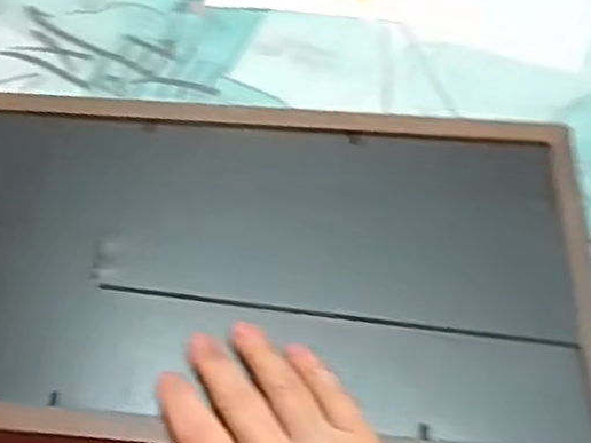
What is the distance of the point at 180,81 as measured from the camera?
0.514 metres

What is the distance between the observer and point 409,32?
55.6cm

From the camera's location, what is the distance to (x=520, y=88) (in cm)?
53.9

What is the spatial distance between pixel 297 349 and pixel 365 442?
0.188ft

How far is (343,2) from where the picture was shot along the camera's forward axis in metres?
0.562

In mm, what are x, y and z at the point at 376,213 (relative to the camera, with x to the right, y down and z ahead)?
(41, -4, 436)

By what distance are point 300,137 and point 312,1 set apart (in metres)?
0.153

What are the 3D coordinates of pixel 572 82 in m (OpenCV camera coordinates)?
(0.172, -0.087, 0.546)

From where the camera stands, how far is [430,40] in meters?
0.554

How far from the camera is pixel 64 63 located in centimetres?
51.1

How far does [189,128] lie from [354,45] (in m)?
0.151

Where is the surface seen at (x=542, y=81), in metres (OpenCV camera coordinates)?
(0.153, -0.088, 0.544)

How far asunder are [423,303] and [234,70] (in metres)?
0.203

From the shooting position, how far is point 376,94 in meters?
0.524

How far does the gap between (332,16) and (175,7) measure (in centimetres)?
10.8

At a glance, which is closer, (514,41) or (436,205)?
(436,205)

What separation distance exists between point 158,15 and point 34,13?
8.6 centimetres

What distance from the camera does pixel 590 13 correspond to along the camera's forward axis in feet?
1.901

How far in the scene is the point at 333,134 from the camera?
449 mm
